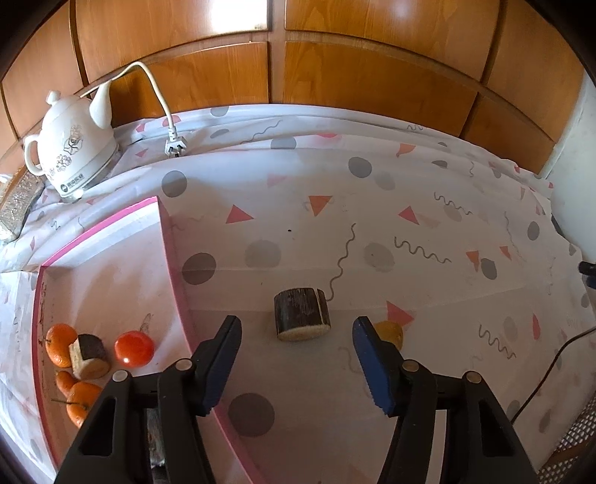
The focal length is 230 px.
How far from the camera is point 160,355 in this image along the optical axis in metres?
0.135

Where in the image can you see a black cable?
(542,381)

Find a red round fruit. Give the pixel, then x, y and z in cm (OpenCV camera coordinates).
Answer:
(134, 349), at (-10.7, 6.0, 11.5)

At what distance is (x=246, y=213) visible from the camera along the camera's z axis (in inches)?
8.50

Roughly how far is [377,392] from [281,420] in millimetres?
85

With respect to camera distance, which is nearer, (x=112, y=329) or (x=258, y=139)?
(x=112, y=329)

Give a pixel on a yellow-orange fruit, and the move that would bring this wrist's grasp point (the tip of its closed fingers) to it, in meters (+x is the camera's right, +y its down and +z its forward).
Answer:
(391, 331), offset (0.065, 0.015, 0.010)

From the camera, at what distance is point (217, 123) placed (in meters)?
0.316

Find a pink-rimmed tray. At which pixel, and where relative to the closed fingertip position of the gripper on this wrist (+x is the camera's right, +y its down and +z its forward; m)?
(124, 279), offset (-0.156, -0.017, 0.035)

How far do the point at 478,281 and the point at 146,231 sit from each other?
35.1cm

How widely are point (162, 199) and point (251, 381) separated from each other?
20.9 centimetres

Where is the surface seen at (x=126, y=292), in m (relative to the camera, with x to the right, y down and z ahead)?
(-0.148, 0.029, 0.159)

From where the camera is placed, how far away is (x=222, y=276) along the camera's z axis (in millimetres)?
177

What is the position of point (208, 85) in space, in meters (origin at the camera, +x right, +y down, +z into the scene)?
(-0.147, -0.291, 0.279)

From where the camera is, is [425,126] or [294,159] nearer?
[294,159]

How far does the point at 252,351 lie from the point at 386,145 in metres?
0.283

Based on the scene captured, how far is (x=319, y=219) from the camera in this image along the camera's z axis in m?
0.219

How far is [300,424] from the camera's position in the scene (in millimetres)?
121

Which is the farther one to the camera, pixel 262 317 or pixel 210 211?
pixel 210 211

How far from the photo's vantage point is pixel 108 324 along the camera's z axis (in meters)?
0.142

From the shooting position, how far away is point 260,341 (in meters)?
0.152

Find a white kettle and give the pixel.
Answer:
(71,149)
